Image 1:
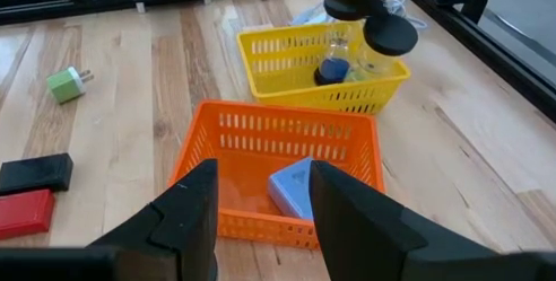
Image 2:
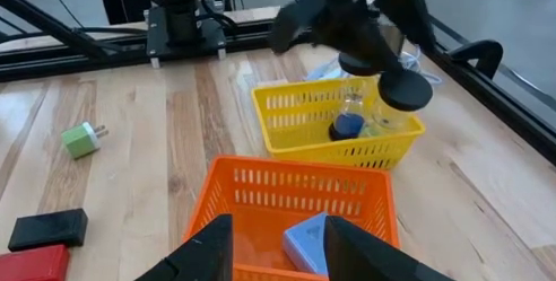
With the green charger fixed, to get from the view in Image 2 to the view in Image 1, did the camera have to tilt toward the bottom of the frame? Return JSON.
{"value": "yes"}
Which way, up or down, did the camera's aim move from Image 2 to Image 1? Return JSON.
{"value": "down"}
